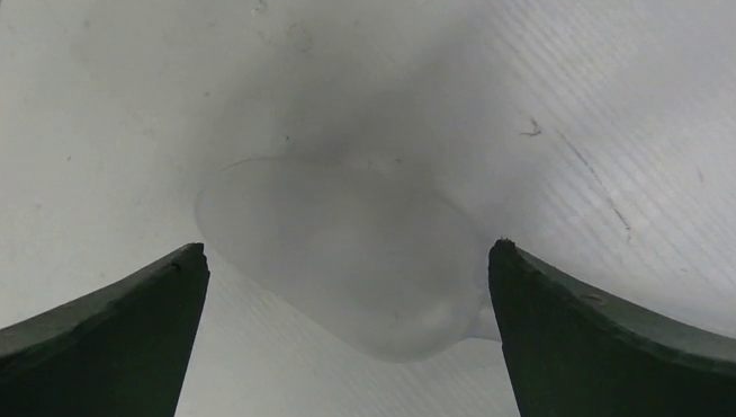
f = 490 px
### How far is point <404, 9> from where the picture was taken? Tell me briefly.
That's 16.5cm.

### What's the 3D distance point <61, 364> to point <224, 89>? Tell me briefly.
roughly 13.2cm

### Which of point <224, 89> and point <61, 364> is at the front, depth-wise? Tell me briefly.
Point <61, 364> is the nearer one.

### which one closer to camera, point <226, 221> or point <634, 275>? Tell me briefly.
Point <634, 275> sits closer.

